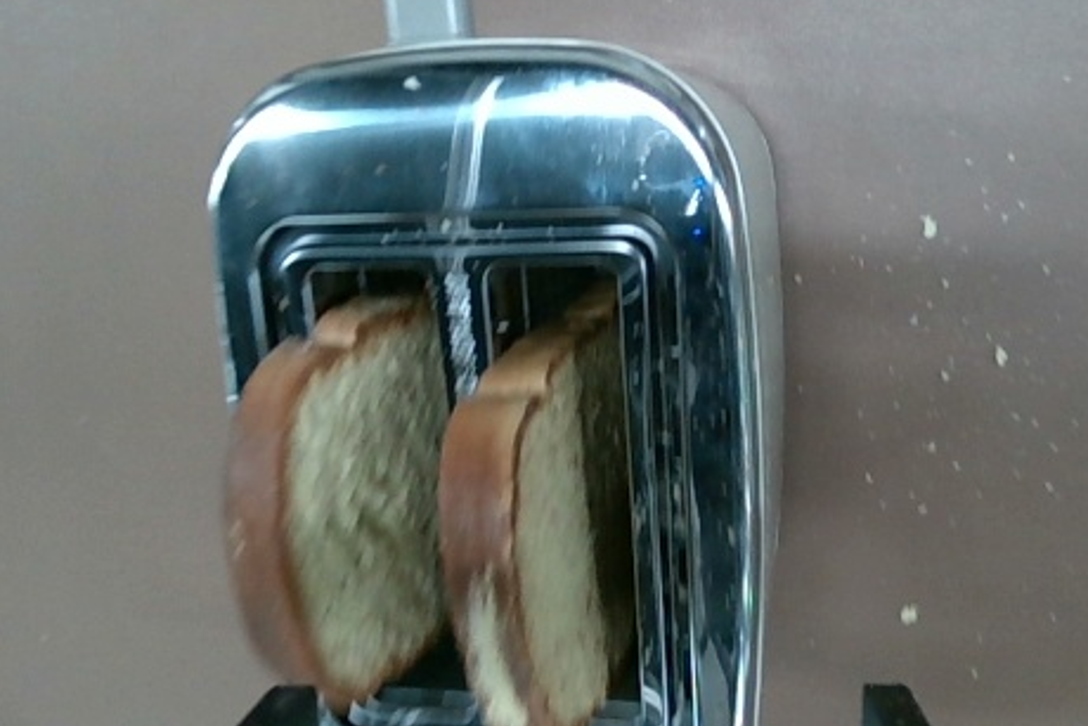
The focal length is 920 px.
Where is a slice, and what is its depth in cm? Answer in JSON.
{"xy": [341, 417], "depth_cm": 23.8}
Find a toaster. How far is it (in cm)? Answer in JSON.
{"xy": [493, 176], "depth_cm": 23.3}
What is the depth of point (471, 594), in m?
0.214
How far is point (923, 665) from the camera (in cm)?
44.5
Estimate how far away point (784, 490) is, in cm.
43.4
